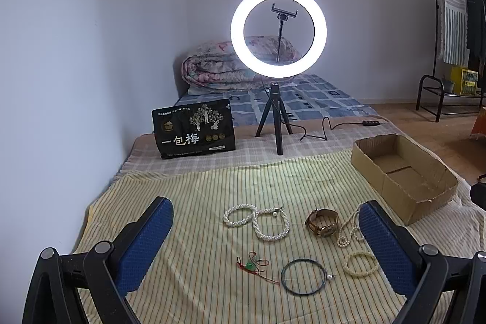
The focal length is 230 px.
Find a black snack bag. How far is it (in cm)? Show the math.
Pixel: (194, 133)
Endpoints: (190, 104), (197, 154)
Apparent size = √((197 − 190)² + (154 − 104)²) = 50 px
Actual size ≈ 14.5 cm
Depth = focal length × actual size / apparent size = 230 × 14.5 / 50 = 66.7 cm
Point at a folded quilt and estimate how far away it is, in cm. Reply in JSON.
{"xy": [223, 68], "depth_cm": 128.4}
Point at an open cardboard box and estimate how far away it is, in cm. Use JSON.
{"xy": [404, 178], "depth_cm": 47.2}
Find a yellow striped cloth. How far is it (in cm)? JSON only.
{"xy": [197, 308], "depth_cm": 24.1}
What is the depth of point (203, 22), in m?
1.578
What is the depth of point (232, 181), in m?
0.522
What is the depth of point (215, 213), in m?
0.425
